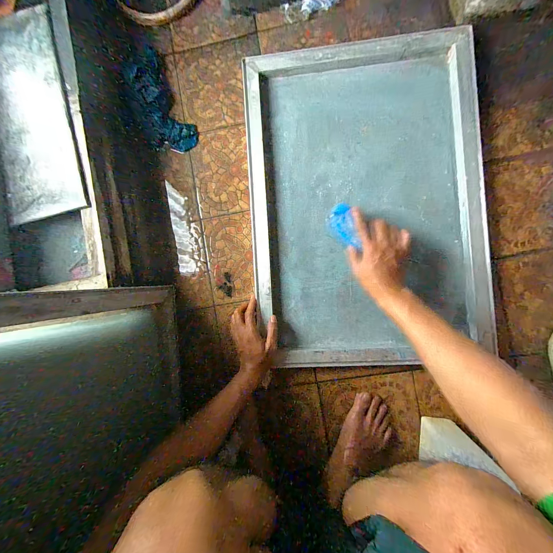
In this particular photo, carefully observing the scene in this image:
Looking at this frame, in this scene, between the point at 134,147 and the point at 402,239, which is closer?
the point at 402,239

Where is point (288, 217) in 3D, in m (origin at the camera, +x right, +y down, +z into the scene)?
(0.026, -0.129, 0.560)

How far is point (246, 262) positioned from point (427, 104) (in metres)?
0.513

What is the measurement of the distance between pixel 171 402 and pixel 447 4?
102.7 cm

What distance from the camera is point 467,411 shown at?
0.990ft

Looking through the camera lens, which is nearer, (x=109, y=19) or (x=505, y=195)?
(x=505, y=195)

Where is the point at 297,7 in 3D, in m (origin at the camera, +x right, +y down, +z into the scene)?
(0.048, -0.614, 0.586)

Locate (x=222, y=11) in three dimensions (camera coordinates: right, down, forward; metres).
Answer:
(-0.127, -0.623, 0.604)

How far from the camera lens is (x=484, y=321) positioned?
492 mm

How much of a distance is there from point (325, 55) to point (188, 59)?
1.058 ft

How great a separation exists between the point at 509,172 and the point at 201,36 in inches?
29.93

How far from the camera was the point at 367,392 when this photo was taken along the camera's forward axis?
20.85 inches

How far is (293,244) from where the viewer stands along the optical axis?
556 millimetres

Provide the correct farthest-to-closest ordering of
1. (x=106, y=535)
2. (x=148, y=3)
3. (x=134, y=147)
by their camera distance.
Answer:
(x=148, y=3) → (x=134, y=147) → (x=106, y=535)

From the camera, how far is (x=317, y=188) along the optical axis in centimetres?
56.1

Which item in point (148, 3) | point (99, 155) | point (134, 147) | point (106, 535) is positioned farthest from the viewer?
point (148, 3)

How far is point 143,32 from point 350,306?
0.806 m

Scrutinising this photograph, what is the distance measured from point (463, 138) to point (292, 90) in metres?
0.370

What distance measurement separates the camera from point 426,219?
53.1 cm

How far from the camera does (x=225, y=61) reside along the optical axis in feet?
1.974

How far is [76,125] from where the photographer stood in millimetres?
467

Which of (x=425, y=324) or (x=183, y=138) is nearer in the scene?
(x=425, y=324)

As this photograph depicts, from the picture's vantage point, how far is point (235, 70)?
1.952ft
